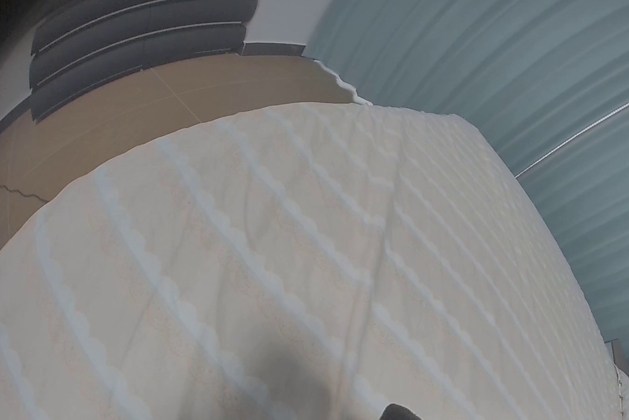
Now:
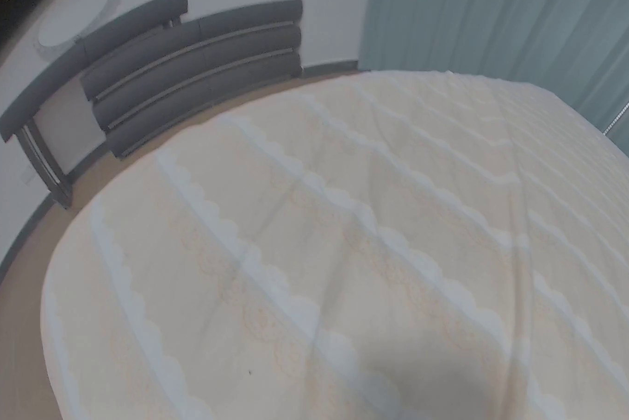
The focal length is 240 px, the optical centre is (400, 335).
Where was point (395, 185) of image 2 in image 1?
[242, 295]
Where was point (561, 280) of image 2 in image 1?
[387, 381]
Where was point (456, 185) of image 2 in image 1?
[305, 287]
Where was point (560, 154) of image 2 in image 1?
[446, 218]
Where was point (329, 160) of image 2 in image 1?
[185, 260]
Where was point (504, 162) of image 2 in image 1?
[369, 247]
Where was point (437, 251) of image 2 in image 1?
[269, 374]
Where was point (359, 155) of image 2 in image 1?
[215, 252]
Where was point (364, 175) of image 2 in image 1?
[215, 283]
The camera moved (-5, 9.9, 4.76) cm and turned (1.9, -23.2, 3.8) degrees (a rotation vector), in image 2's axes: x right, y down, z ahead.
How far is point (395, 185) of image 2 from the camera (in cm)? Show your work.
In image 1: (242, 295)
Lens distortion: too large to triangulate
Depth by eye: about 17.3 cm
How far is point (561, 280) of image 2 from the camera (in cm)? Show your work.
In image 1: (387, 381)
Lens distortion: too large to triangulate
Depth by eye: about 17.7 cm
